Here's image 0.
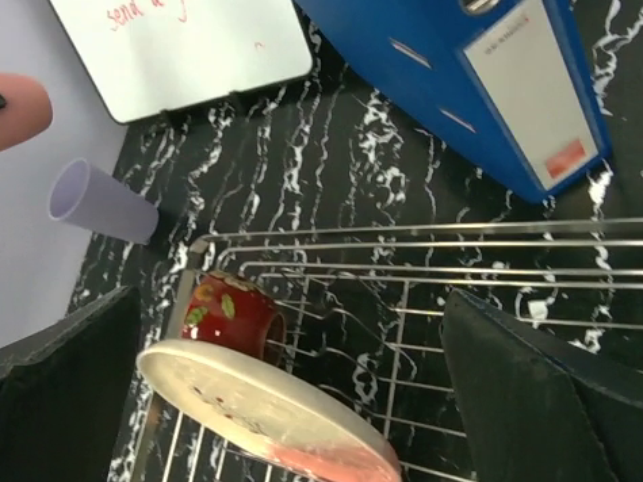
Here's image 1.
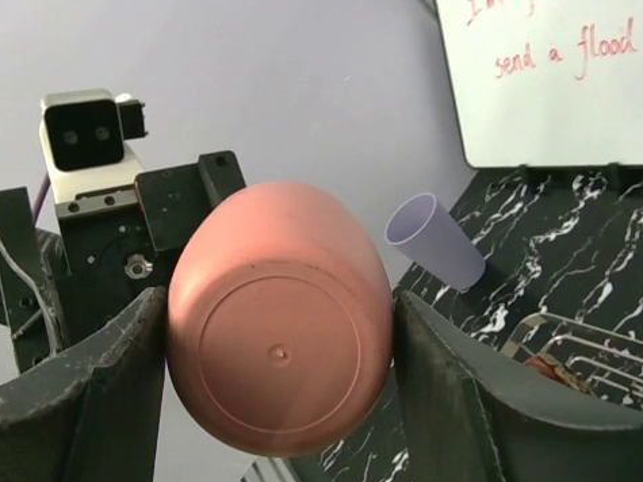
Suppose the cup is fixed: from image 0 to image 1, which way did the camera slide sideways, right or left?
Left

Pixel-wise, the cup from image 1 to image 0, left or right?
Left

